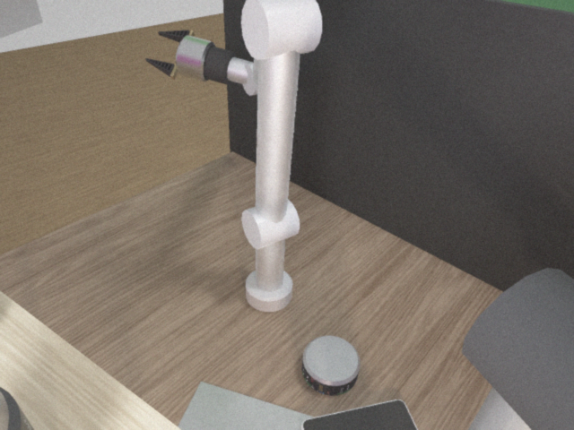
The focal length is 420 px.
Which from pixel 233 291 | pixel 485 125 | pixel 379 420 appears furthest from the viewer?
pixel 233 291

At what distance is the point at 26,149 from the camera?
2485 millimetres

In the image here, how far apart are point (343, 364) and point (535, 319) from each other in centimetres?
46.8

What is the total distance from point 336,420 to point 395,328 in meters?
0.202

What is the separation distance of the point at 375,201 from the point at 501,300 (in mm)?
725

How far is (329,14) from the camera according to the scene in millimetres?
792

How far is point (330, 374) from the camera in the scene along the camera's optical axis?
604mm

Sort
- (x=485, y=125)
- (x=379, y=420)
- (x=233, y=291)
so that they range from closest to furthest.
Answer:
(x=379, y=420) < (x=485, y=125) < (x=233, y=291)

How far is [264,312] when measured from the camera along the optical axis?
2.409 ft

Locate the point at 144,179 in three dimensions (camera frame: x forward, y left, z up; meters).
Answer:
(2.276, 0.762, 0.190)

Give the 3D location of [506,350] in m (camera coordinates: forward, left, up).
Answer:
(0.188, -0.097, -0.060)

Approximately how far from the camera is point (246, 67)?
871 mm

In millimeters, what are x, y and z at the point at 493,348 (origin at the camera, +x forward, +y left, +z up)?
(194, -94, -61)

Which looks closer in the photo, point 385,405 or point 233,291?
point 385,405

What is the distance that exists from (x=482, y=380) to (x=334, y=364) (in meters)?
0.234

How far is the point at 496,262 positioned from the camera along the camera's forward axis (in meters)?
0.778

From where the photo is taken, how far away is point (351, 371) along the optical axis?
610 mm

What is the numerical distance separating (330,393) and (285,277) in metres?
0.216

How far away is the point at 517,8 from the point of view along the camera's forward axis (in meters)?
0.588

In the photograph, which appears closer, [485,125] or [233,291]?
[485,125]

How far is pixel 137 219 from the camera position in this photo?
0.926 meters

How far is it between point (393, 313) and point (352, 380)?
0.178m

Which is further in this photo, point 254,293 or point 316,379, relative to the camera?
point 254,293
